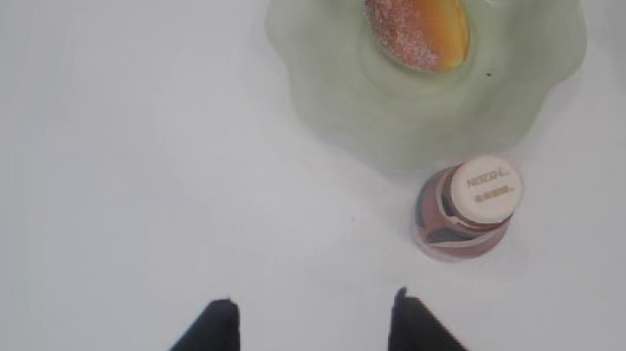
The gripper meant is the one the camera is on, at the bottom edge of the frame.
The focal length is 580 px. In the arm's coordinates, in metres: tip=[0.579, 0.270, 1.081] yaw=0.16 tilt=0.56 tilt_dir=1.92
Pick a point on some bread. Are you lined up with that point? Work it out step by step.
Bread: pixel (413, 5)
Going straight down, the gripper lands at: (357, 306)
Offset right in the image ~ 0.042 m
Offset up in the image ~ 0.204 m
Image right, in the arm's axes = (cos(yaw), sin(yaw)) = (cos(0.16), sin(0.16)) = (0.987, 0.159)
Image up, in the arm's axes = (-sin(yaw), cos(yaw)) = (-0.159, 0.987)
Move = offset right * image right + offset up * image up = 0.042 * (0.987, 0.159) + 0.204 * (-0.159, 0.987) = (0.009, 0.208) m
Target = tip + move = (0.579, 0.270) + (0.009, 0.208) = (0.588, 0.478) m
Length of the move = sqrt(0.009**2 + 0.208**2) = 0.208 m
Lined up (within 0.02 m)? 0.208 >= 0.02, so no
